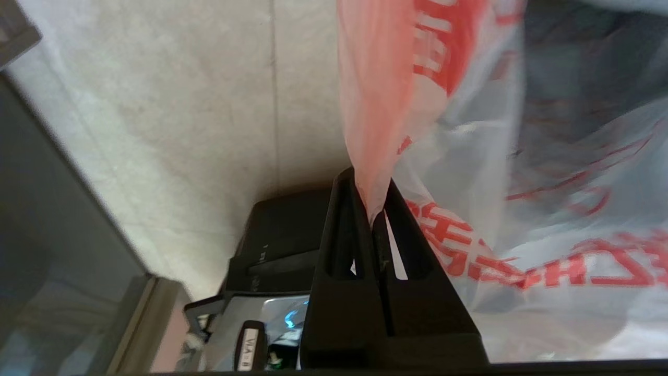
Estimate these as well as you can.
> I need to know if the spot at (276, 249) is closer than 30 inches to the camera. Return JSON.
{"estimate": true}
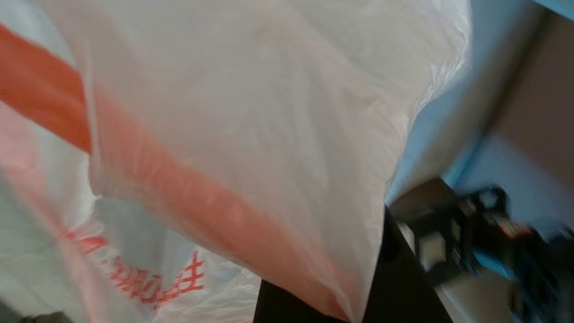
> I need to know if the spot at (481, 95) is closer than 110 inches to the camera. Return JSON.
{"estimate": true}
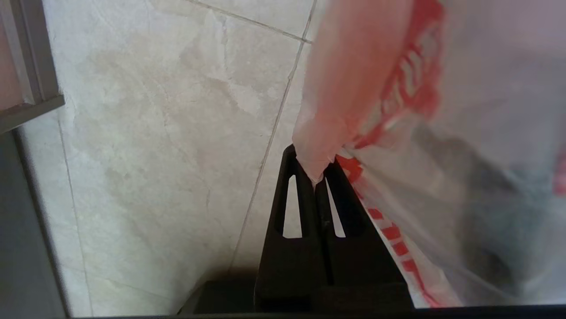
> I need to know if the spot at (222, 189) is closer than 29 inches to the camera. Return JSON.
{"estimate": true}
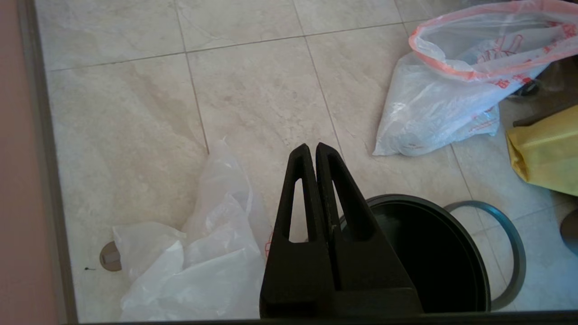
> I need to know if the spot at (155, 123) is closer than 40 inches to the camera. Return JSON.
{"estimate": true}
